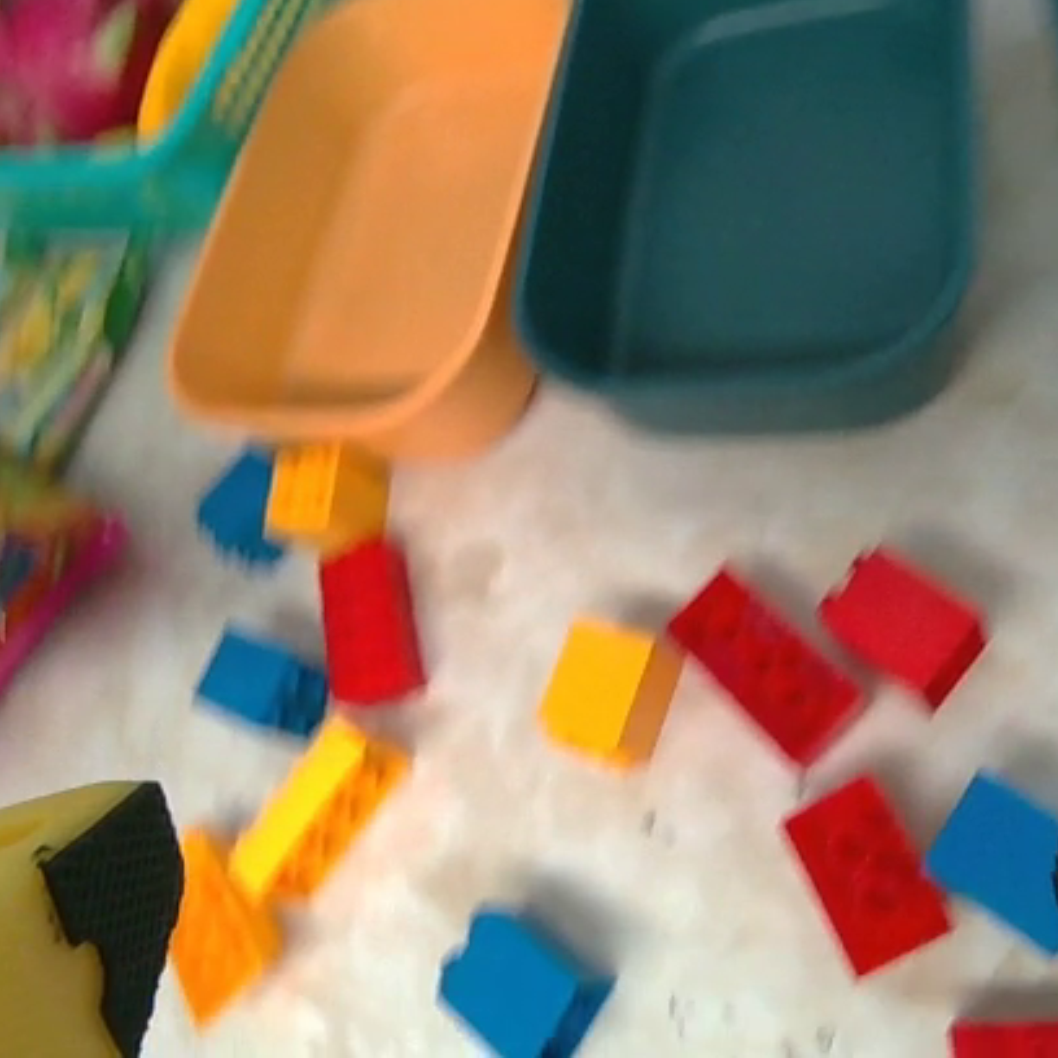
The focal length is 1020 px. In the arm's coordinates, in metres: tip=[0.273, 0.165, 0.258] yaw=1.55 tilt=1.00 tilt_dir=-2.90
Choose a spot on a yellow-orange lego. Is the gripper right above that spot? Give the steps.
Yellow-orange lego: at (610, 688)
Where the gripper would land: (935, 941)
Offset right in the picture ~ -0.092 m
Offset up in the picture ~ 0.078 m
Picture right, in the arm's axes = (cos(yaw), sin(yaw)) = (cos(1.55), sin(1.55)) = (0.021, 1.000)
Picture up, in the arm's axes = (-sin(yaw), cos(yaw)) = (-1.000, 0.021)
Move = offset right * picture right + offset up * picture up = -0.092 * (0.021, 1.000) + 0.078 * (-1.000, 0.021) = (-0.080, -0.090) m
Goal = tip + move = (0.273, 0.165) + (-0.080, -0.090) = (0.193, 0.075) m
Distance to move = sqrt((-0.080)**2 + (-0.090)**2) = 0.120 m
Lined up (within 0.02 m)? 0.120 >= 0.02, so no
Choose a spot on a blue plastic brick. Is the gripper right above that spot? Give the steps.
Blue plastic brick: at (991, 857)
Where the gripper would land: (935, 941)
Offset right in the picture ~ 0.019 m
Offset up in the picture ~ 0.019 m
Picture right, in the arm's axes = (cos(yaw), sin(yaw)) = (cos(1.55), sin(1.55)) = (0.021, 1.000)
Picture up, in the arm's axes = (-sin(yaw), cos(yaw)) = (-1.000, 0.021)
Move = offset right * picture right + offset up * picture up = 0.019 * (0.021, 1.000) + 0.019 * (-1.000, 0.021) = (-0.019, 0.019) m
Goal = tip + move = (0.273, 0.165) + (-0.019, 0.019) = (0.254, 0.184) m
Distance to move = sqrt((-0.019)**2 + 0.019**2) = 0.027 m
Lined up (within 0.02 m)? 0.027 >= 0.02, so no
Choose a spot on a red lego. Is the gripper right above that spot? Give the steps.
Red lego: at (784, 683)
Where the gripper would land: (935, 941)
Offset right in the picture ~ -0.037 m
Offset up in the picture ~ 0.076 m
Picture right, in the arm's axes = (cos(yaw), sin(yaw)) = (cos(1.55), sin(1.55)) = (0.021, 1.000)
Picture up, in the arm's axes = (-sin(yaw), cos(yaw)) = (-1.000, 0.021)
Move = offset right * picture right + offset up * picture up = -0.037 * (0.021, 1.000) + 0.076 * (-1.000, 0.021) = (-0.077, -0.035) m
Goal = tip + move = (0.273, 0.165) + (-0.077, -0.035) = (0.196, 0.130) m
Distance to move = sqrt((-0.077)**2 + (-0.035)**2) = 0.085 m
Lined up (within 0.02 m)? 0.085 >= 0.02, so no
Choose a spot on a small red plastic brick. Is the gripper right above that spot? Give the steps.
Small red plastic brick: at (893, 615)
Where the gripper would land: (935, 941)
Offset right in the picture ~ 0.002 m
Offset up in the picture ~ 0.090 m
Picture right, in the arm's axes = (cos(yaw), sin(yaw)) = (cos(1.55), sin(1.55)) = (0.021, 1.000)
Picture up, in the arm's axes = (-sin(yaw), cos(yaw)) = (-1.000, 0.021)
Move = offset right * picture right + offset up * picture up = 0.002 * (0.021, 1.000) + 0.090 * (-1.000, 0.021) = (-0.090, 0.004) m
Goal = tip + move = (0.273, 0.165) + (-0.090, 0.004) = (0.183, 0.169) m
Distance to move = sqrt((-0.090)**2 + 0.004**2) = 0.090 m
Lined up (within 0.02 m)? 0.090 >= 0.02, so no
